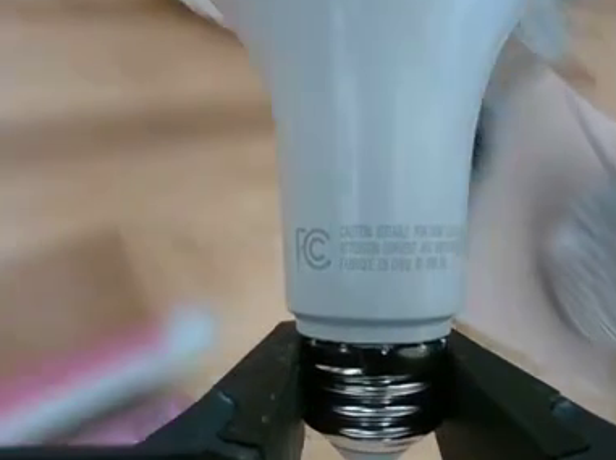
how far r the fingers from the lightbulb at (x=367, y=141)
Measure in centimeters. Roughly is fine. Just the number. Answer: 5
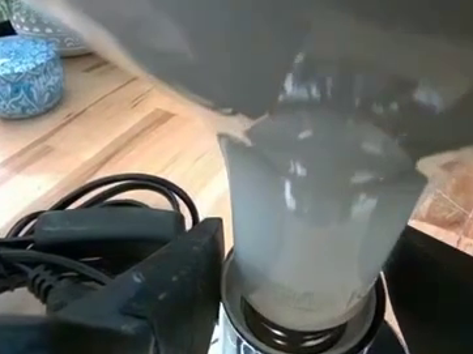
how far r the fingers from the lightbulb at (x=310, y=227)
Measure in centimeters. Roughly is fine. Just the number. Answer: 4
